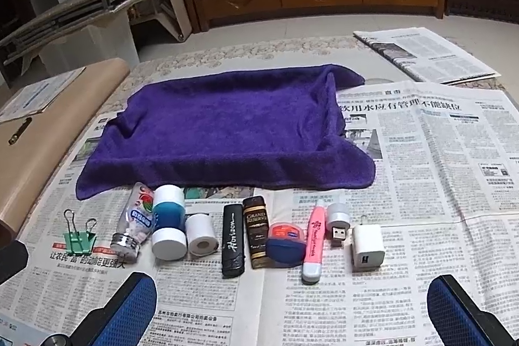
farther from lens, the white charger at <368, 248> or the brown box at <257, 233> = brown box
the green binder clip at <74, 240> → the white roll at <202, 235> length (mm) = 181
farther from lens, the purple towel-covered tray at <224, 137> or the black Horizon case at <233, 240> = purple towel-covered tray
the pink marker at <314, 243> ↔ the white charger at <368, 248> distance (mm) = 50
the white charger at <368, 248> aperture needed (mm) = 28
